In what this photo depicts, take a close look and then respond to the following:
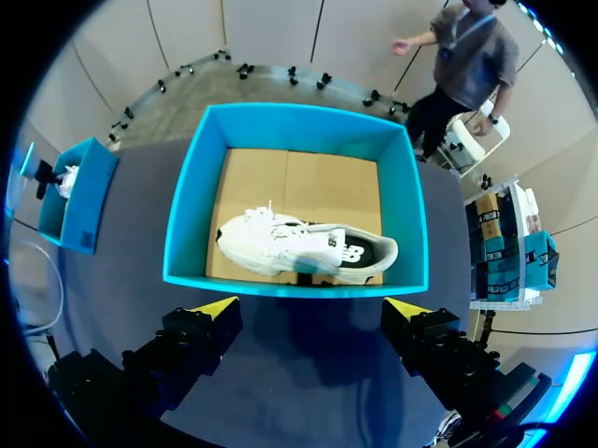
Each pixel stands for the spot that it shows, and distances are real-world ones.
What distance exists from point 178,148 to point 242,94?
1462 millimetres

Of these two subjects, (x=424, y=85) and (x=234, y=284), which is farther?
(x=424, y=85)

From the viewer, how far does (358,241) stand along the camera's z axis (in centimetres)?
33.5

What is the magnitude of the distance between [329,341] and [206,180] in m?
0.384

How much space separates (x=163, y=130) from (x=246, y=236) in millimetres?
1795

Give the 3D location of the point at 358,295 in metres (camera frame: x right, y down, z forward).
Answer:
(0.058, 0.082, 0.232)

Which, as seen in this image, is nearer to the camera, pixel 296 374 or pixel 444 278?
pixel 296 374

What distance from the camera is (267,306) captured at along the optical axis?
13.47 inches

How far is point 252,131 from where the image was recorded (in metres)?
0.346

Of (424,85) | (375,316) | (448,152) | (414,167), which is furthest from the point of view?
(448,152)

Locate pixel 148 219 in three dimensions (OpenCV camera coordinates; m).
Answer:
(-0.381, -0.023, 0.339)

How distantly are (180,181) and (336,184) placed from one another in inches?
12.00

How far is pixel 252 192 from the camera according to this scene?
0.383 m

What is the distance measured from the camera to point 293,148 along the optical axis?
411mm

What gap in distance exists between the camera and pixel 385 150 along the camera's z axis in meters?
0.392

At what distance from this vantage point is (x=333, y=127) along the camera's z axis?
339 millimetres

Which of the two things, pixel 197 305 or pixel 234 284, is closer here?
pixel 234 284

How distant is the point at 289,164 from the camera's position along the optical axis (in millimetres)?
408

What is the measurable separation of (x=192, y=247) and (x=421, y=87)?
6.683 feet

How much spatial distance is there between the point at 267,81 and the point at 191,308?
6.487 feet

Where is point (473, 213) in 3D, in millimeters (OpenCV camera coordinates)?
(1130, -116, 1039)

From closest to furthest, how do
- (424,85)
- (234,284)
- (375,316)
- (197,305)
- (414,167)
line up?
(234,284)
(414,167)
(197,305)
(375,316)
(424,85)

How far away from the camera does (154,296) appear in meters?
0.305
